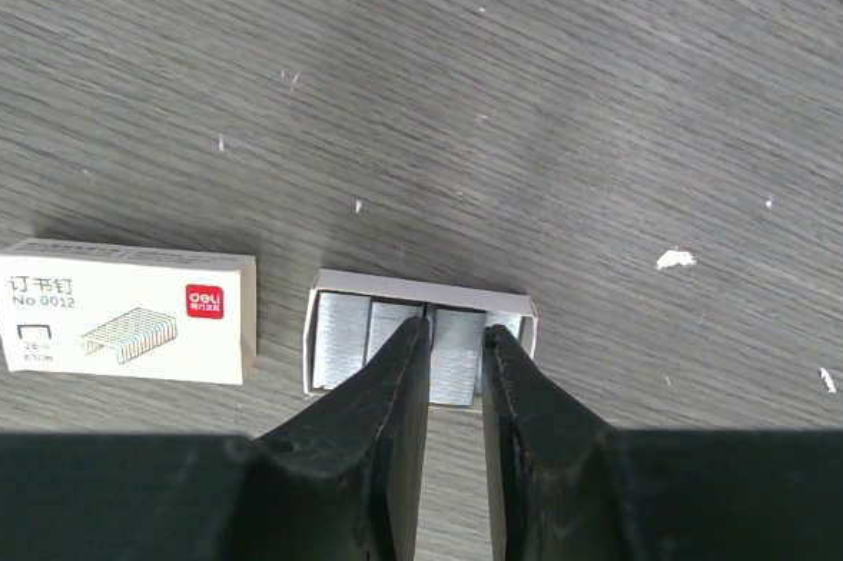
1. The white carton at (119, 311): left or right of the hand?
Left
